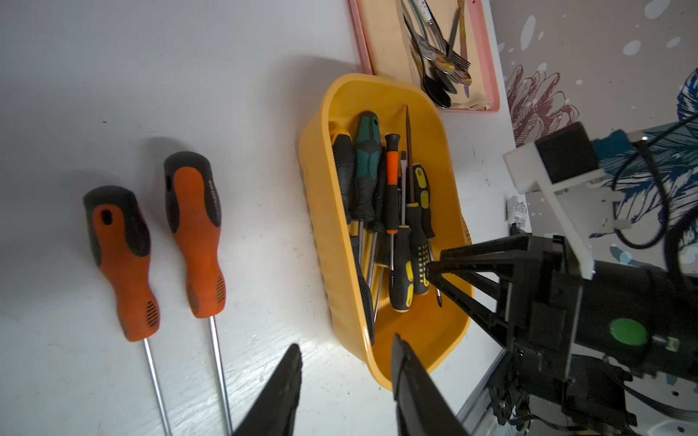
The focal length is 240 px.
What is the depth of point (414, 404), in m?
0.069
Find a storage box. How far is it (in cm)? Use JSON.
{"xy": [430, 326], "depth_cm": 25.9}
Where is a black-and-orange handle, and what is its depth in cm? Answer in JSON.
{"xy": [192, 205], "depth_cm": 14.9}
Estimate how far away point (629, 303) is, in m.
0.141
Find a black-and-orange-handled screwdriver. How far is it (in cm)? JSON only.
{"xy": [117, 229], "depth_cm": 13.1}
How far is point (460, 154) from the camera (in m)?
0.413
